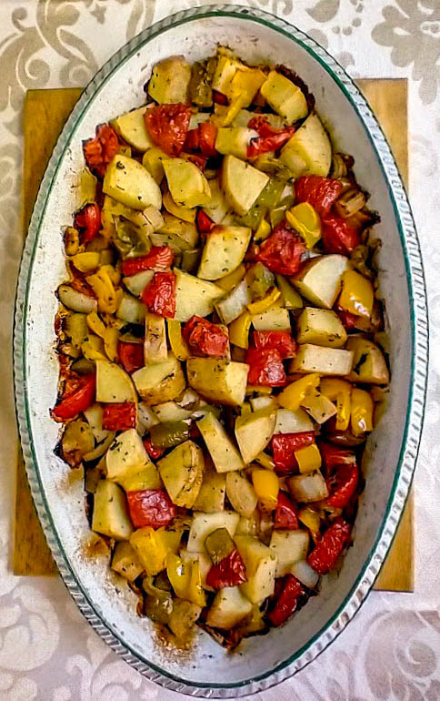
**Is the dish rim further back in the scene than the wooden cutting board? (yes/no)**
no

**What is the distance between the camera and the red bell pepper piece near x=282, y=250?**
63.0 cm

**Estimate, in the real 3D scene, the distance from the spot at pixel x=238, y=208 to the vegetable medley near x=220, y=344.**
7.4 cm

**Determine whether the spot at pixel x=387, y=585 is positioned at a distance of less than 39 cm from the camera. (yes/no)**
no

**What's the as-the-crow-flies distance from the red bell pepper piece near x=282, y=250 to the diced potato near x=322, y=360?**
6.3 cm

